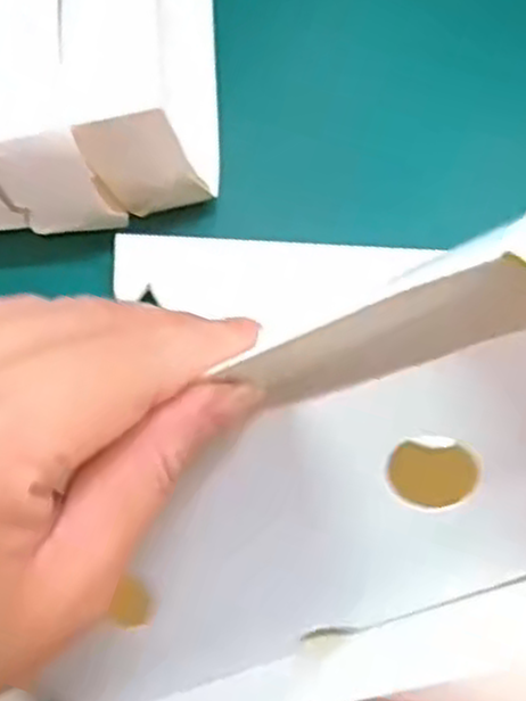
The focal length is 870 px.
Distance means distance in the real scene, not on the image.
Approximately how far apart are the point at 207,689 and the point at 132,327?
119 mm

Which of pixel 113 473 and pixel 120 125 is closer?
pixel 113 473

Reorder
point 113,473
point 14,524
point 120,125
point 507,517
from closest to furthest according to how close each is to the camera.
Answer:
point 14,524 < point 113,473 < point 507,517 < point 120,125

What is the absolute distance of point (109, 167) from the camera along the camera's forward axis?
0.34 metres

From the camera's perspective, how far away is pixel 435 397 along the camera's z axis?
0.634 feet

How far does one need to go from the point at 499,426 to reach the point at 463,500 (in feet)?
0.07

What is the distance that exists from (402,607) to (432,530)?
2.6 cm

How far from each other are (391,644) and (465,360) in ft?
0.25

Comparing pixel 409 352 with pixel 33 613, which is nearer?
pixel 33 613

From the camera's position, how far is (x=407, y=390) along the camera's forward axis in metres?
0.19

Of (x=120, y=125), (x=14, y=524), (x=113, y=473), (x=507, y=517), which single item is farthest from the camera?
(x=120, y=125)

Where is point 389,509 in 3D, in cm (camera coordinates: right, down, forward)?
(2.9, 3.7, 20.9)

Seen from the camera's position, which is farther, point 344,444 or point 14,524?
point 344,444

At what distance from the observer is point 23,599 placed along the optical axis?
163 millimetres

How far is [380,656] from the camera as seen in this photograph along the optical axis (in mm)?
217

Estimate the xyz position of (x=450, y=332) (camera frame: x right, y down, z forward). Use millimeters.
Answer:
(38, -4, 184)

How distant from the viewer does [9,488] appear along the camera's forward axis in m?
0.15

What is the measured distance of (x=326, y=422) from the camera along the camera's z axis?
0.659 feet

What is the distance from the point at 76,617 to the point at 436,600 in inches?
3.62

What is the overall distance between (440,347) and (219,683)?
121 mm

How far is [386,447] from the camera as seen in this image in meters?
0.20

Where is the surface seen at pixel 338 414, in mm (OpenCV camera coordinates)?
(17, 14, 199)

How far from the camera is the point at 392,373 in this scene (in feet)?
0.63
